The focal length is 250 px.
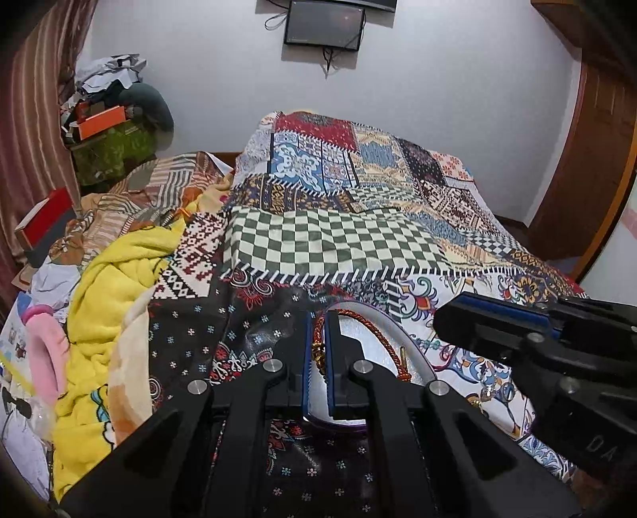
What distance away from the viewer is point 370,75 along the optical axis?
3.579ft

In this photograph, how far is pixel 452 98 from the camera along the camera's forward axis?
113.3 cm

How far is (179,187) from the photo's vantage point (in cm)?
73.2

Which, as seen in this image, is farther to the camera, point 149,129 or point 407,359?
point 149,129

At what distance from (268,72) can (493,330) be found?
58.87 inches

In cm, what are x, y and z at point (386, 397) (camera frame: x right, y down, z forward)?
(2.0, 4.2, 6.3)

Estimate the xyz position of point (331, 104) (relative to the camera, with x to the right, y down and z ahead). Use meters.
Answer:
(0.070, -0.883, 1.223)

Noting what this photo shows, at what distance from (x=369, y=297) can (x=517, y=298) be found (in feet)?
0.699

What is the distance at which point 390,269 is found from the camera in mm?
241

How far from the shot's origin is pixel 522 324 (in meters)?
0.068

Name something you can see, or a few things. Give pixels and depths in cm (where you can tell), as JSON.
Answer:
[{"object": "yellow blanket", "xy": [108, 287]}, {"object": "red-and-gold braided cord bracelet", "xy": [372, 327]}, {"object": "wooden door", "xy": [589, 159]}, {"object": "patchwork bedspread", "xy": [339, 247], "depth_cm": 26.2}, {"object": "red box", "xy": [44, 219]}, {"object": "heart-shaped purple jewelry box", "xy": [414, 351], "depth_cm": 16.2}]

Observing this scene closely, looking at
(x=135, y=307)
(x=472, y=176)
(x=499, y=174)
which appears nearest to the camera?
(x=135, y=307)

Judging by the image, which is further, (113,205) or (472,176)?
(472,176)

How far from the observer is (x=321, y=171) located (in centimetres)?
55.4

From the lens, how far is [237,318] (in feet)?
0.598

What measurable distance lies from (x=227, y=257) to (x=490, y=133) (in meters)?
1.878

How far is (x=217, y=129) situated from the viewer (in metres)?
1.277
